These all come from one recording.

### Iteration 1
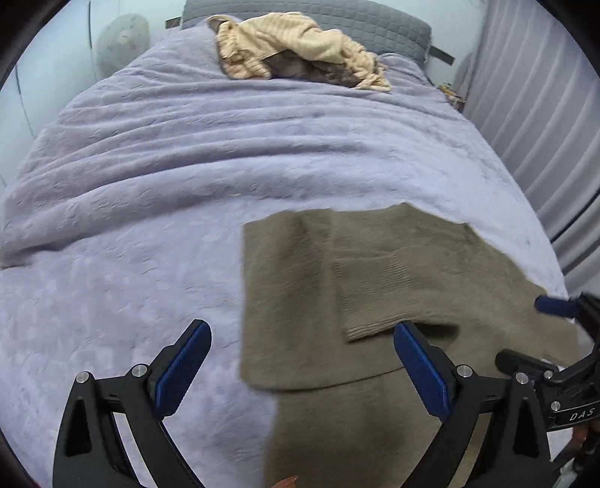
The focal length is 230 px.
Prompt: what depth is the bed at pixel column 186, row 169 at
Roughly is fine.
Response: ~25 cm

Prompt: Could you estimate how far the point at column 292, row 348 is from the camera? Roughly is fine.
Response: ~18 cm


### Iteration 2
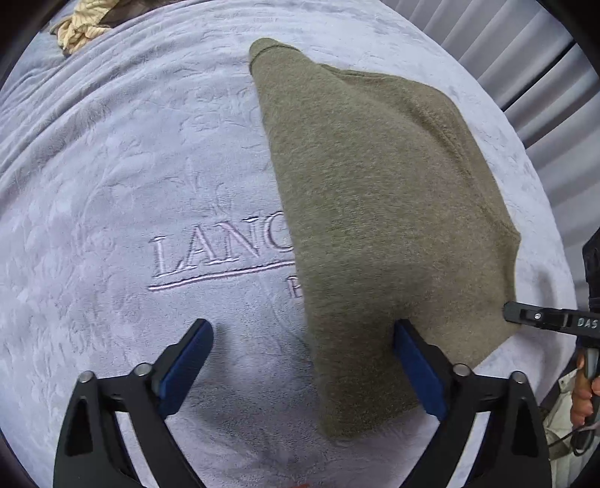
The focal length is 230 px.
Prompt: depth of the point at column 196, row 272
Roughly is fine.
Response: ~12 cm

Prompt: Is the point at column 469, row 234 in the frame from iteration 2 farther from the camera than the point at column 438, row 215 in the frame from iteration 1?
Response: nope

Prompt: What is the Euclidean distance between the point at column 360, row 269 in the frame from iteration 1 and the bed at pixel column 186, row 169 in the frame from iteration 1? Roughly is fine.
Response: ~24 cm

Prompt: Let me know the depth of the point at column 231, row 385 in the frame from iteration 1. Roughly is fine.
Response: ~16 cm

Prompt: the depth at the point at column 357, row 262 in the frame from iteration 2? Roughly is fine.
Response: ~11 cm

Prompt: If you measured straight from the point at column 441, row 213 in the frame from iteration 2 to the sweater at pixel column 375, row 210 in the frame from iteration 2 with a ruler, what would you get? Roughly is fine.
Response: ~5 cm

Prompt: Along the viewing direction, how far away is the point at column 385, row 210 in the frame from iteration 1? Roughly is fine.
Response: ~28 cm

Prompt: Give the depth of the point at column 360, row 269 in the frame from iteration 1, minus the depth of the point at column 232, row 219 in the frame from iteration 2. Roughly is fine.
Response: 9 cm

